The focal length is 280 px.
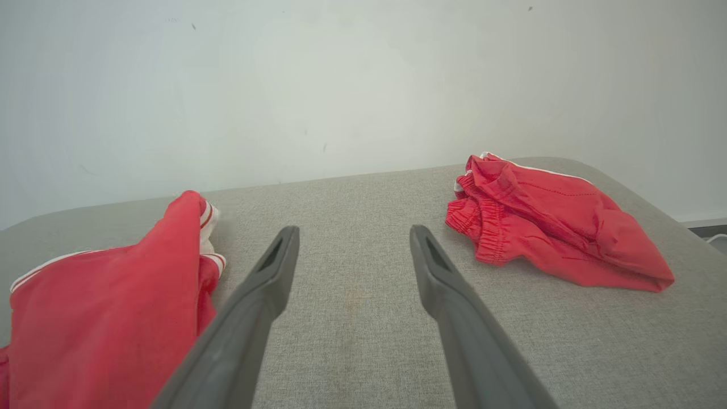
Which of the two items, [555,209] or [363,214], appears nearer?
[555,209]

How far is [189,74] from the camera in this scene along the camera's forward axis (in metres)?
0.498

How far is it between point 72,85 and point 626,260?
2.814 feet

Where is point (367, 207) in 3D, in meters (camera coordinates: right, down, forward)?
(0.006, 0.005, 0.336)

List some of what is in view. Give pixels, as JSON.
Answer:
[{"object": "red white-striped garment", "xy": [101, 323]}]

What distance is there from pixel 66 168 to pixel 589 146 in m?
1.135

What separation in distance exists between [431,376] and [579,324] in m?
0.113

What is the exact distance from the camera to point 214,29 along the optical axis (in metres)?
0.461

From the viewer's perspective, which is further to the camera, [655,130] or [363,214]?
[655,130]

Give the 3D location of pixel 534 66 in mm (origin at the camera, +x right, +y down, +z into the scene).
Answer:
(306, -242, 482)

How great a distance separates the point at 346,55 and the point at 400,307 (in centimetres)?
43.2

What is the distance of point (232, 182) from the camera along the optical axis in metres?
0.613

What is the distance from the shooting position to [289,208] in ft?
1.172

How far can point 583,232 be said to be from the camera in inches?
8.52

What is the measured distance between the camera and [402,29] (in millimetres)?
458

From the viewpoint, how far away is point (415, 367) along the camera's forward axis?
0.593 ft

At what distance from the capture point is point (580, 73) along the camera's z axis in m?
0.485
